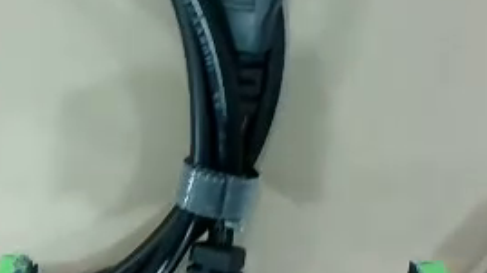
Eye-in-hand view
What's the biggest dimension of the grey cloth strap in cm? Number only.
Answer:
1.8
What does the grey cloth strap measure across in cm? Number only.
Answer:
1.1
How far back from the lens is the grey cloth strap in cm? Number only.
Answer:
15.8
